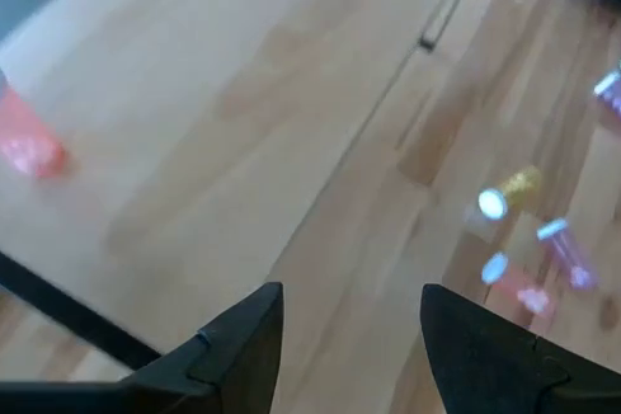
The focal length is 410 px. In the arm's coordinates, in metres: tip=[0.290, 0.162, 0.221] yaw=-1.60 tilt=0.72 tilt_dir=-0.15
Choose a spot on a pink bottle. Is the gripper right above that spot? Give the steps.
Pink bottle: pixel (555, 236)
Going straight down, the gripper lands at: (305, 360)
Gap right in the image: about 0.232 m
Gap up in the image: about 0.110 m
Image right, in the arm's axes = (cos(yaw), sin(yaw)) = (cos(-1.60), sin(-1.60)) = (-0.029, -1.000)
Image up, in the arm's axes = (-sin(yaw), cos(yaw)) = (1.000, -0.029)
Move = gap right * image right + gap up * image up = 0.232 * (-0.029, -1.000) + 0.110 * (1.000, -0.029) = (0.103, -0.235) m
New position = tip + move = (0.290, 0.162) + (0.103, -0.235) = (0.393, -0.073) m
Distance to move = sqrt(0.103^2 + (-0.235)^2) = 0.257 m
Lined up (within 0.02 m)? 0.257 >= 0.02, so no
